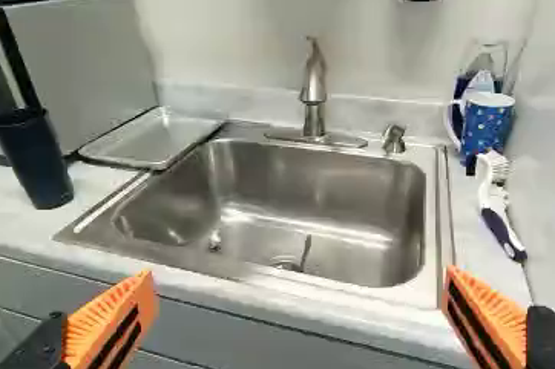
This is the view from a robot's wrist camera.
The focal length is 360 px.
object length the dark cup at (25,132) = 7.0 in
